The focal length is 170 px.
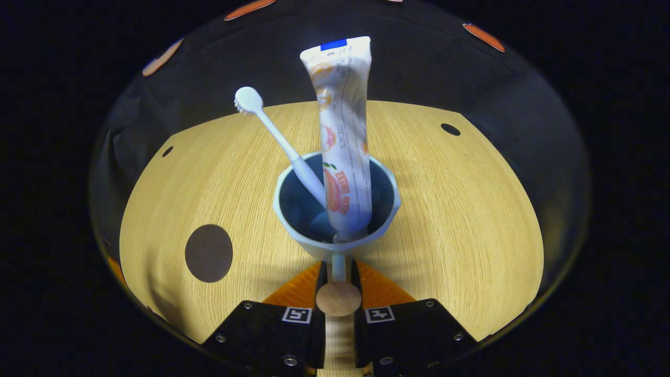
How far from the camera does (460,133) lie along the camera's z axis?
330 millimetres

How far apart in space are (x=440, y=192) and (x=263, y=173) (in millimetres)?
274

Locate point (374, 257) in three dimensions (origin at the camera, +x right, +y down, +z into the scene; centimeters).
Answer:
(4.2, 8.1, 16.9)

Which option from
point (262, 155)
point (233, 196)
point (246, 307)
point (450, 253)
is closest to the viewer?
point (246, 307)

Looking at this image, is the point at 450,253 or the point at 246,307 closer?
the point at 246,307

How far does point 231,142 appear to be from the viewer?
30.8cm

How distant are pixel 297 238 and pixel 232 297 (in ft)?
0.495

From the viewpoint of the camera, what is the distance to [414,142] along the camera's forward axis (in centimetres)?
29.5

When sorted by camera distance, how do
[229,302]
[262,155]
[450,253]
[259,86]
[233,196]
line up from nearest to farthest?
[229,302] → [450,253] → [233,196] → [262,155] → [259,86]

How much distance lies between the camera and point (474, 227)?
0.588ft

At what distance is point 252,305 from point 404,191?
0.225 m

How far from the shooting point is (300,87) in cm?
36.1

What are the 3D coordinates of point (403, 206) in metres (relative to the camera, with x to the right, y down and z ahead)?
(0.089, 0.019, 0.208)

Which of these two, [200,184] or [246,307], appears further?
[200,184]

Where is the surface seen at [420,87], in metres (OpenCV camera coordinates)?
(0.231, -0.330, 0.331)

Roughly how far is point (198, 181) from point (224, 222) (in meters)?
0.139

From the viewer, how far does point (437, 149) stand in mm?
285

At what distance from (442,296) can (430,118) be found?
1.498 ft

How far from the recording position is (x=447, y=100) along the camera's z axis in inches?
13.70

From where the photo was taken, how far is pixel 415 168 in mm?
250

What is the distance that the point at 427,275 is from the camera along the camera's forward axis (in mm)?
150

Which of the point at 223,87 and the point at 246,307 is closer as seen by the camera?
the point at 246,307

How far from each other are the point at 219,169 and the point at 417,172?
0.350m
